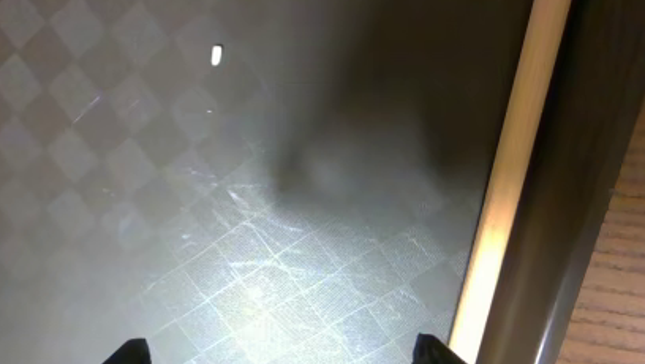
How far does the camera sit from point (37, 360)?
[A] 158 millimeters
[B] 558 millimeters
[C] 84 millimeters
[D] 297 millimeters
[A] 158 millimeters
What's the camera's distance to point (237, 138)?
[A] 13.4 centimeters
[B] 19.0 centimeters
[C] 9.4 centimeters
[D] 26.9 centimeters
[A] 13.4 centimeters
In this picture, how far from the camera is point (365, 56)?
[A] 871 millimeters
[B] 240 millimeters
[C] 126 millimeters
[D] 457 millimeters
[C] 126 millimeters
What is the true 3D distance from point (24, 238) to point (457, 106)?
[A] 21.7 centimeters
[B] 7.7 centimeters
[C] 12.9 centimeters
[C] 12.9 centimeters
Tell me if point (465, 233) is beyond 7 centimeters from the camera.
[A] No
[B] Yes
[B] Yes
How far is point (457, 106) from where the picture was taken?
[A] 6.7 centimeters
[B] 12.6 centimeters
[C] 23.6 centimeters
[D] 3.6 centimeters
[B] 12.6 centimeters
